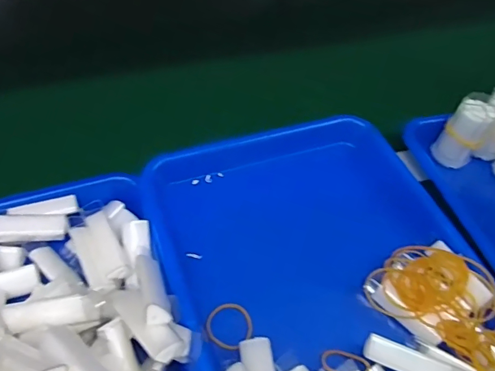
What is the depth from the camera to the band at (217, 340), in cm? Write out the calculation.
Opposite edges: (204, 327), (253, 327)
True span across the view ≈ 3.8 cm
Span in the image = 253 - 204 = 49 px
Focal length ≈ 430 px
Distance from the camera = focal length · true span / span in the image = 430 · 3.8 / 49 = 33.3 cm
